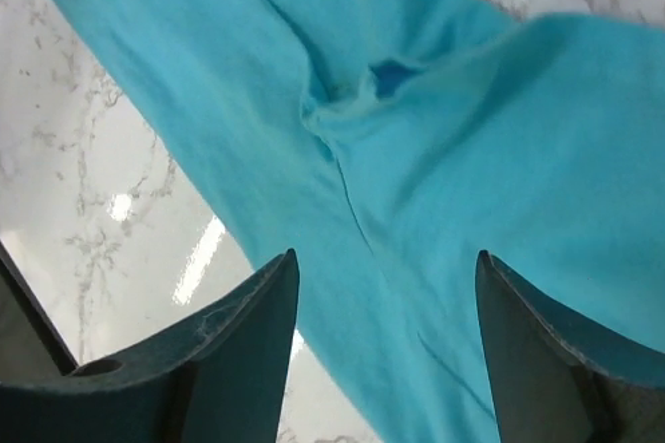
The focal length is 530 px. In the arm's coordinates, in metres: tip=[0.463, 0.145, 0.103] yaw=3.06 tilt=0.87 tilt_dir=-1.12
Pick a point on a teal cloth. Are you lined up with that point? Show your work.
Teal cloth: at (360, 114)
Going straight down, the gripper lands at: (484, 221)
Error right in the picture ≈ -0.051 m
Error up in the picture ≈ 0.044 m
Picture right, in the arm's axes = (cos(yaw), sin(yaw)) = (cos(3.06), sin(3.06)) = (-0.997, 0.082)
Picture up, in the arm's axes = (-sin(yaw), cos(yaw)) = (-0.082, -0.997)
Move = error right × picture right + error up × picture up = -0.051 × (-0.997, 0.082) + 0.044 × (-0.082, -0.997) = (0.047, -0.048) m
New position = tip + move = (0.463, 0.145) + (0.047, -0.048) = (0.510, 0.097) m
Distance to move = √(0.047² + (-0.048)²) = 0.067 m
Lined up (within 0.02 m)? 0.067 ≥ 0.02, so no
